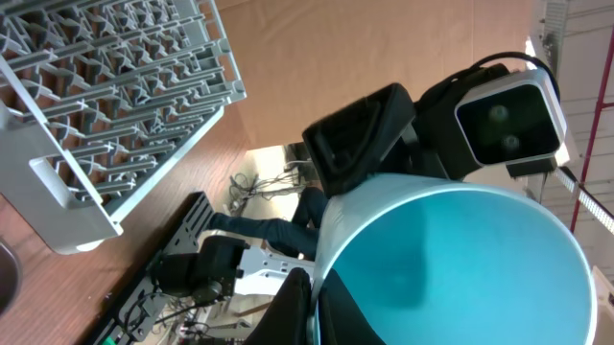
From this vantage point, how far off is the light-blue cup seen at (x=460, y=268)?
Roughly 0.125 meters from the viewpoint.
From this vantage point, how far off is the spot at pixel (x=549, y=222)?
Roughly 0.083 meters from the viewpoint.
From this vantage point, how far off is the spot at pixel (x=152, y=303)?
Roughly 0.489 meters from the viewpoint.
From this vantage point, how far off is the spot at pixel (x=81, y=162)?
Roughly 0.401 meters from the viewpoint.
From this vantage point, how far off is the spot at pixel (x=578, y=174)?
Roughly 3.319 meters from the viewpoint.
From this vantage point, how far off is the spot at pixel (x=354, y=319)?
Roughly 0.062 meters from the viewpoint.
